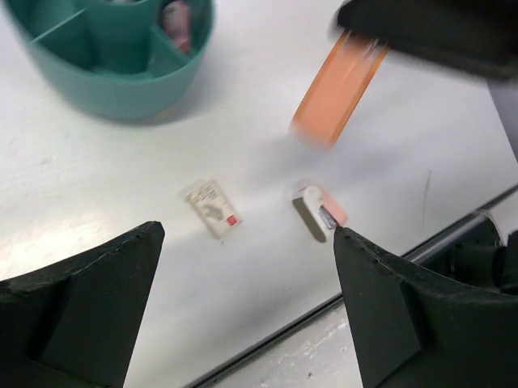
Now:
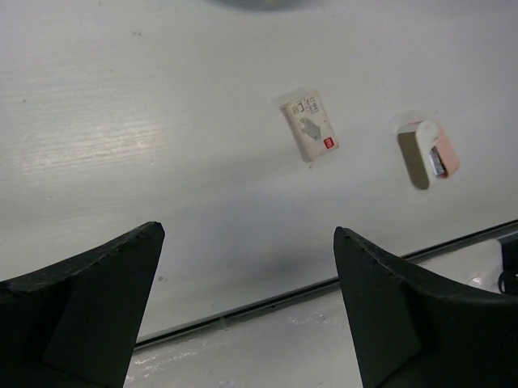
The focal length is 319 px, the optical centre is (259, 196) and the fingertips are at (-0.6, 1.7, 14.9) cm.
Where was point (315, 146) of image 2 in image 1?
[220, 225]
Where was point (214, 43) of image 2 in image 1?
[118, 156]
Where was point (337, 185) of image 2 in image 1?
[249, 253]
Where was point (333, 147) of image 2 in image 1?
[236, 223]
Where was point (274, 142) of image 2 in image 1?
[186, 228]
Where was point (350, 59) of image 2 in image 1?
[237, 149]
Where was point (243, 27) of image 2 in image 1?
[140, 140]
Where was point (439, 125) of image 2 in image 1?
[321, 188]
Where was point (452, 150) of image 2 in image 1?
[338, 206]
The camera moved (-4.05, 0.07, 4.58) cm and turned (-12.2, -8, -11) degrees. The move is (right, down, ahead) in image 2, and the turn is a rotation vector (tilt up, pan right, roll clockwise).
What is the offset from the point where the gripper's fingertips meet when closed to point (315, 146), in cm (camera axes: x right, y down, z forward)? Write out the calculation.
Match in image 1: (220, 225)
Lens distortion: small
With the camera's turn undone = (220, 225) rotated by (12.2, 8, 11) degrees = (266, 153)
Shift in x = 266 − 315 = -49 px
Pixels from centre = 266 − 259 = 7 px
Depth = (focal length × move right − pixels from centre × move ahead) / shift = (319 × (-4.05) − 7 × 4.58) / (-49) = (-1291.95 − 32.06) / (-49) = -1324.01 / (-49) = 27.0 cm
Right of the camera = (x − centre x) × depth / focal length = (315 − 259) × 27.0 / 319 = 4.7 cm
Down from the camera = (y − centre y) × depth / focal length = (146 − 196) × 27.0 / 319 = -4.2 cm
Offset = (right, down, depth) − fingertips = (4.7, -4.2, 27.0) − (-0.6, 1.7, 14.9) = (5.3, -5.9, 12.1) cm
Would closing now pinch that exact spot? no
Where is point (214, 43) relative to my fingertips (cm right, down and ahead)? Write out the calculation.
Match in image 1: (118, 156)
Lens distortion: small
With the camera's turn undone = (118, 156) rotated by (12.2, 8, 11) degrees = (178, 65)
Shift in x = 178 − 214 = -36 px
Pixels from centre = 178 − 259 = -81 px
Depth = (focal length × move right − pixels from centre × move ahead) / shift = (319 × (-4.05) − (-81) × 4.58) / (-36) = (-1291.95 − (-370.98)) / (-36) = -920.97 / (-36) = 25.6 cm
Right of the camera ≈ -3.6 cm
Down from the camera ≈ -12.4 cm
Offset = (right, down, depth) − fingertips = (-3.6, -12.4, 25.6) − (-0.6, 1.7, 14.9) = (-3.0, -14.1, 10.7) cm
Would closing now pinch that exact spot? no
